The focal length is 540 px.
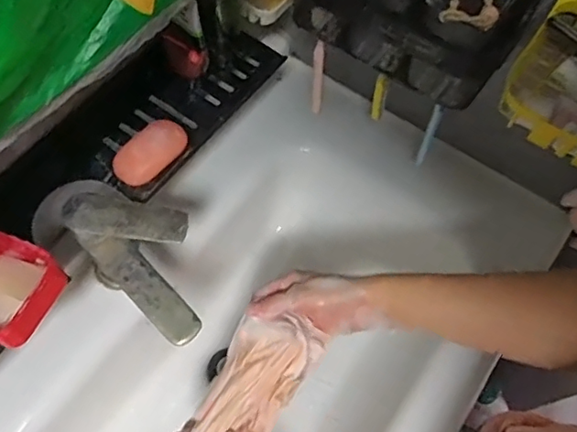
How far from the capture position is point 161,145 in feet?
1.82

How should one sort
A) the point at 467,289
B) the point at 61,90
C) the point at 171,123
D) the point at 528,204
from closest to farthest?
1. the point at 61,90
2. the point at 467,289
3. the point at 171,123
4. the point at 528,204

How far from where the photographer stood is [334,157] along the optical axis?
77.7 centimetres

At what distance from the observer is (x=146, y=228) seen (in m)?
0.51

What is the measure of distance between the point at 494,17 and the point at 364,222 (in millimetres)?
413

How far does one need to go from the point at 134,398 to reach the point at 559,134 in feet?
2.03

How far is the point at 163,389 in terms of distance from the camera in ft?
2.52

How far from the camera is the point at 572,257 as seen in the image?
0.73 meters

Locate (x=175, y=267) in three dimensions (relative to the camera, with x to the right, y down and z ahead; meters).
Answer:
(-0.144, 0.066, 0.688)

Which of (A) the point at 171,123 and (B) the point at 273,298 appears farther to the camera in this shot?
(A) the point at 171,123

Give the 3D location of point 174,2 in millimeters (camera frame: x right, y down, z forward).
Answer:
(-73, -137, 346)

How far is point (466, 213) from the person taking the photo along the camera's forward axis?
0.74m

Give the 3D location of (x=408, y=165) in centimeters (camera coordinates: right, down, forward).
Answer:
(17.0, -7.2, 75.9)

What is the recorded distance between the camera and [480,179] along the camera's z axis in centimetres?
73.6

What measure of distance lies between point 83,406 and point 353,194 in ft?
1.54

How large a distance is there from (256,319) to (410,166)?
1.204ft

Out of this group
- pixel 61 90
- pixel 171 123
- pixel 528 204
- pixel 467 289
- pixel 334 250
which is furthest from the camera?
pixel 334 250

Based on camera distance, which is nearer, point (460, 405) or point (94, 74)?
point (94, 74)

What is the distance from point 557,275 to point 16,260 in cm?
48.3

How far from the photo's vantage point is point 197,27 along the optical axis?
52.8cm

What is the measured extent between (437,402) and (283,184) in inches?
14.35

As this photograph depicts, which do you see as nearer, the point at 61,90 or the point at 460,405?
the point at 61,90

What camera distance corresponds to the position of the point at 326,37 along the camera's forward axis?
1.847 feet
